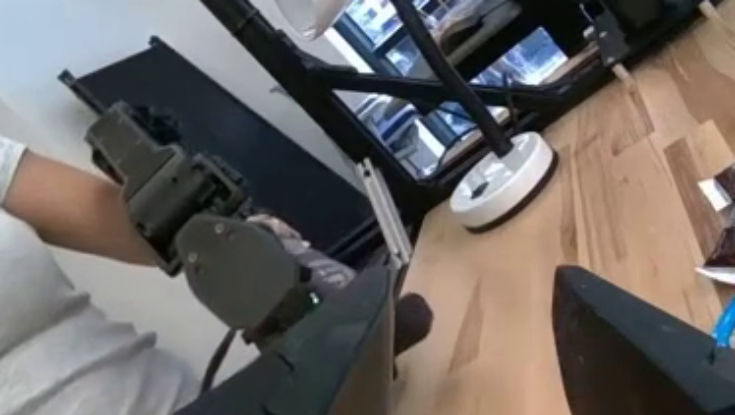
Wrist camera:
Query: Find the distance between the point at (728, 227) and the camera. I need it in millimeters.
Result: 359 mm
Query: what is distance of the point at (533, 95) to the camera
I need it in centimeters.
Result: 74.7 cm
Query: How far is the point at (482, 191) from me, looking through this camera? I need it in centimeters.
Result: 66.4 cm
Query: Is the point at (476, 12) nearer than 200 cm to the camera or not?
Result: Yes
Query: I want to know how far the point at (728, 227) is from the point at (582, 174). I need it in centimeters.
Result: 23.0 cm
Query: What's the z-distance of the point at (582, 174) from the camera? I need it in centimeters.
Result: 58.5 cm
